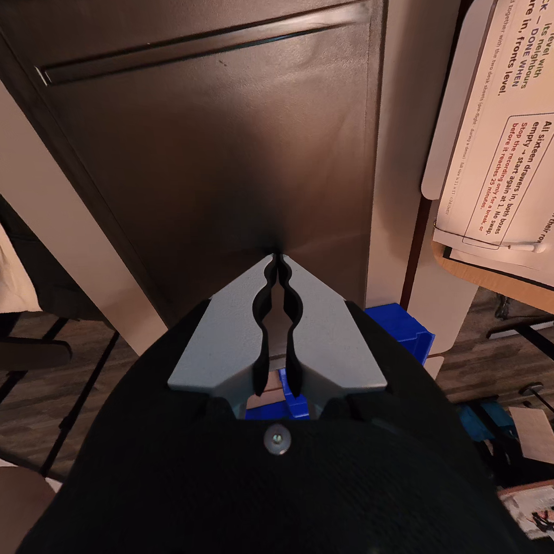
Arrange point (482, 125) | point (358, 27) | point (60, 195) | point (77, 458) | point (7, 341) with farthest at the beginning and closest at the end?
point (7, 341), point (60, 195), point (482, 125), point (358, 27), point (77, 458)

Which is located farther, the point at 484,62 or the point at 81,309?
the point at 81,309

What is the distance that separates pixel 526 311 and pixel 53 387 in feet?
11.649

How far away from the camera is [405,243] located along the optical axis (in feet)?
1.388

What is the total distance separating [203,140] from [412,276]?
1.571 ft

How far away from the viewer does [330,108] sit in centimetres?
11.2

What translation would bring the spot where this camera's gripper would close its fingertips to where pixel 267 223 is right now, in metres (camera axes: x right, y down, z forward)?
(-0.005, -0.018, -0.013)

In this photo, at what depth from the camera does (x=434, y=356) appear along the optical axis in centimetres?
66.3

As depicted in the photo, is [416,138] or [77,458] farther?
[416,138]

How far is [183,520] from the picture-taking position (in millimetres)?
39

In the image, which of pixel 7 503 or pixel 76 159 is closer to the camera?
pixel 76 159

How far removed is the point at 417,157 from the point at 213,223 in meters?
0.346

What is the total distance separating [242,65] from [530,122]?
25.5cm

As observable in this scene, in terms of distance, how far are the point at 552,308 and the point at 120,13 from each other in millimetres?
409

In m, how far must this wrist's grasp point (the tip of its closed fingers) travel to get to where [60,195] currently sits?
0.337

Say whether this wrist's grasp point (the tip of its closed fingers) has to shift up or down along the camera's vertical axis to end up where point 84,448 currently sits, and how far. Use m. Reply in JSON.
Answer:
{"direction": "down", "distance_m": 0.052}

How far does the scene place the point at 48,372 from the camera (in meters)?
1.524

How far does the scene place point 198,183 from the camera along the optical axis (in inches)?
4.82

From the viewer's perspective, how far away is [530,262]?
0.803 ft

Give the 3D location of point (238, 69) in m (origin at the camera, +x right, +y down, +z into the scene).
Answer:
(-0.016, -0.089, 0.100)

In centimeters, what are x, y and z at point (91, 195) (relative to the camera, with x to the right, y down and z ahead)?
(-9.6, -4.2, 12.0)

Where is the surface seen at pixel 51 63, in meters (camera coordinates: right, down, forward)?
(-0.089, -0.084, 0.091)

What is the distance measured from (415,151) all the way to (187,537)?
1.400 ft

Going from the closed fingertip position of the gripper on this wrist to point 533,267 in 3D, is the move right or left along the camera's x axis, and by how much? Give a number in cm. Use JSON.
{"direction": "right", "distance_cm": 27.1}

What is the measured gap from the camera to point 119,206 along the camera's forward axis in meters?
0.124

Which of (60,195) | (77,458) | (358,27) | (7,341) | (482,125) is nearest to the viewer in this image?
(77,458)

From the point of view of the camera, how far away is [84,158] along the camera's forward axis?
0.111 m
